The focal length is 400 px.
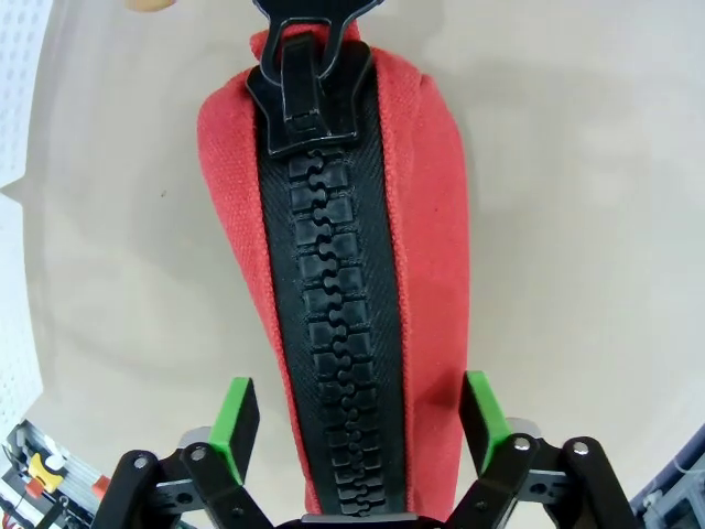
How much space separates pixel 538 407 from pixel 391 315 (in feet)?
0.50

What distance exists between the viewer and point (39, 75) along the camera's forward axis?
6.75 inches

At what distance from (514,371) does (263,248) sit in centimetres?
15.7

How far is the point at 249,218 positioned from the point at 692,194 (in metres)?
0.20

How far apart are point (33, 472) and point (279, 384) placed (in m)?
0.82

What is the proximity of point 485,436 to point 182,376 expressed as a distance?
0.656 ft

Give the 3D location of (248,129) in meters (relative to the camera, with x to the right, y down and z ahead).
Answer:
(-0.023, -0.031, 0.082)

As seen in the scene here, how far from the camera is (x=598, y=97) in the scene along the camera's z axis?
0.442 ft

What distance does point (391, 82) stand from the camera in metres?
0.08

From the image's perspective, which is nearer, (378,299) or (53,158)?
(378,299)

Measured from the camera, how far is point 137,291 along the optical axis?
0.22m

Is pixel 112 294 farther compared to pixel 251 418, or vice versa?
pixel 112 294

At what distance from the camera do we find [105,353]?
0.806ft

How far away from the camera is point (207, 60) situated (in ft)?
0.52

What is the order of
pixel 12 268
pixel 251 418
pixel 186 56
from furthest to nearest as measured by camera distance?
1. pixel 12 268
2. pixel 186 56
3. pixel 251 418

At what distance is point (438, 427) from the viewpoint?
4.98 inches

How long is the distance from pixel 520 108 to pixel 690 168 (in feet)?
0.30

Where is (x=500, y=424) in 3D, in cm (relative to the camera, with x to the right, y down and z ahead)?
(4.1, 4.2, 10.1)

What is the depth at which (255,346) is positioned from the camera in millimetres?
213

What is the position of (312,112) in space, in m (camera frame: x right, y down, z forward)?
(-0.008, -0.032, 0.075)

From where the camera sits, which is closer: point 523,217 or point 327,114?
point 327,114

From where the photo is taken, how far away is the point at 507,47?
13.5 cm

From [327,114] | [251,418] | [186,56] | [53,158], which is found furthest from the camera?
[53,158]
